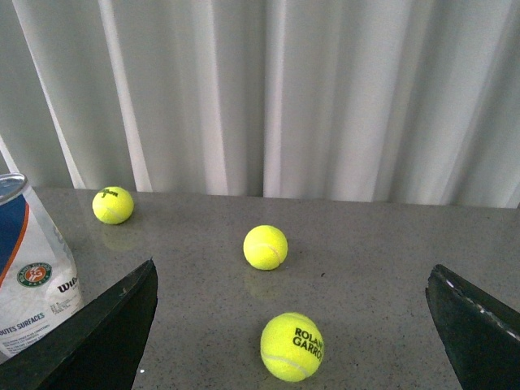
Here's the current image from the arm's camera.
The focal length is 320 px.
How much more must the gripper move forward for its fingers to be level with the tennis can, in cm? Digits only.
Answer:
12.2
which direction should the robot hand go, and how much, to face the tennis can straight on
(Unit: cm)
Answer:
19.8 to the left, 14.0 down
